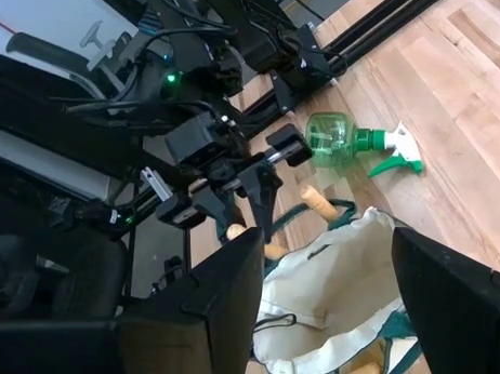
Is the bag at <333, 326> located at a straight-line distance of at most 20 centimetres from the gripper's fingertips? Yes or no?
no
If you had to move the green spray bottle at <336, 139> by hand to line it up with the gripper, which sideways direction in the image would you move it?
left
Direction in the image for moving the green spray bottle at <336, 139> to the bag at <333, 326>? Answer up or down.
down
